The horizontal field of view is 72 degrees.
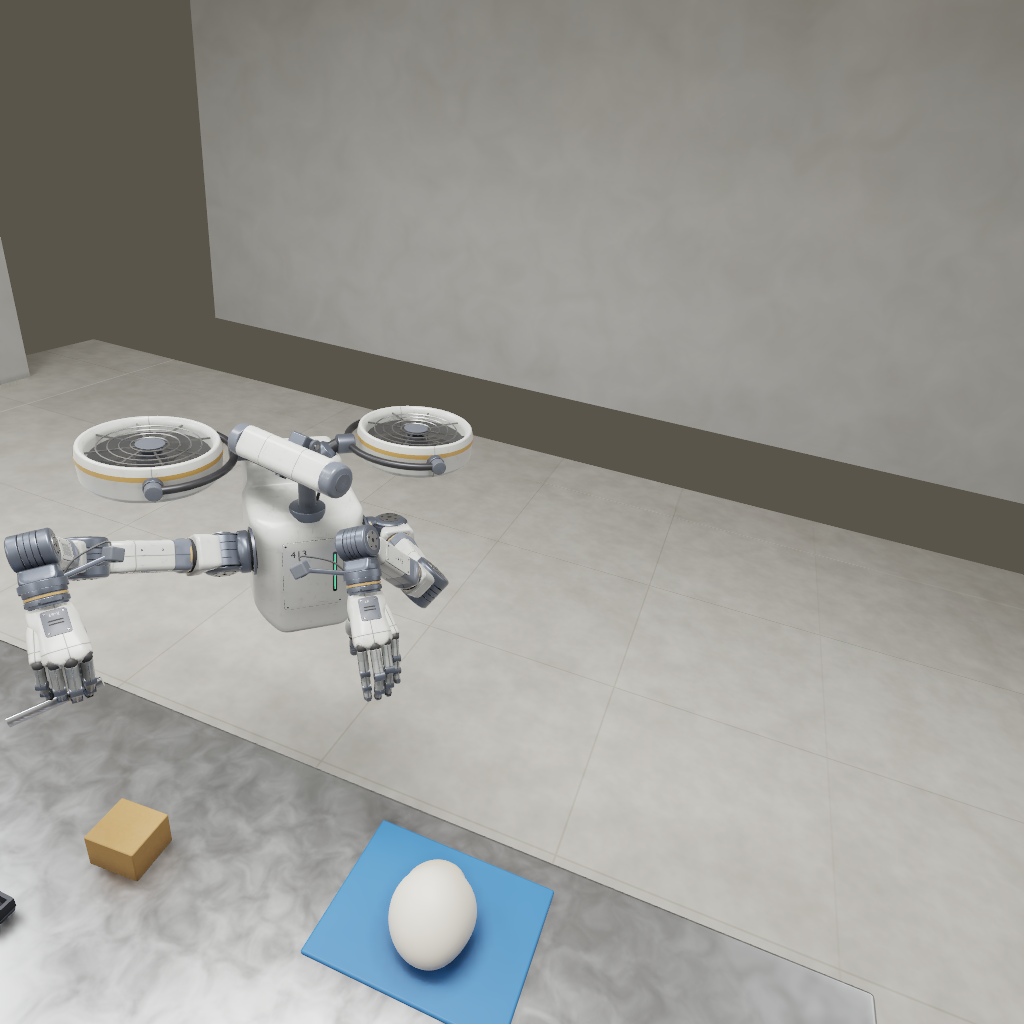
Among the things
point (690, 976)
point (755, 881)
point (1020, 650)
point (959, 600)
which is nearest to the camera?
point (690, 976)

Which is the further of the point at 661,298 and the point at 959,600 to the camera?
the point at 661,298

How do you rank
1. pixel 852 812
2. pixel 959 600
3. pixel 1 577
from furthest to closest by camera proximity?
pixel 959 600 > pixel 1 577 > pixel 852 812

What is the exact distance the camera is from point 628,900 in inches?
51.56

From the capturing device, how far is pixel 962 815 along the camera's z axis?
2.684 metres

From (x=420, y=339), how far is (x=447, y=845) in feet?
19.406

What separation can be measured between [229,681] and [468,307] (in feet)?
14.753

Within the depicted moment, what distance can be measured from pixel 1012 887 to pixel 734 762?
3.187ft

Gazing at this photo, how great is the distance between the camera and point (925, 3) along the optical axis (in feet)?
14.892

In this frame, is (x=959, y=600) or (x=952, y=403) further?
(x=952, y=403)

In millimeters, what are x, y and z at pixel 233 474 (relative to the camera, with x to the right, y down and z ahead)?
(-1753, -236, 4410)

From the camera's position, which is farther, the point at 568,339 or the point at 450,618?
the point at 568,339

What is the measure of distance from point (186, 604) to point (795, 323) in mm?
4830

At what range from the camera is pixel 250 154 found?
21.551 ft

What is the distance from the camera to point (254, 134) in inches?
254.87

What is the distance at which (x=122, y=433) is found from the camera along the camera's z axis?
1.583 meters

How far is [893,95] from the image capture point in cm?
478.6

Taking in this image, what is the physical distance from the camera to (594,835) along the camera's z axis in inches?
94.98

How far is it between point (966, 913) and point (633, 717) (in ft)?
4.139

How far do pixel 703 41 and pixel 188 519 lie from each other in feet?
15.733

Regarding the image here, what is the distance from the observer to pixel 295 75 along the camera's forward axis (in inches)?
240.97

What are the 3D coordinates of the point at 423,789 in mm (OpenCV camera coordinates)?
(-315, 988, 2495)

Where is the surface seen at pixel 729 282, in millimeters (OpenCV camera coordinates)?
(1744, -1840, 5617)
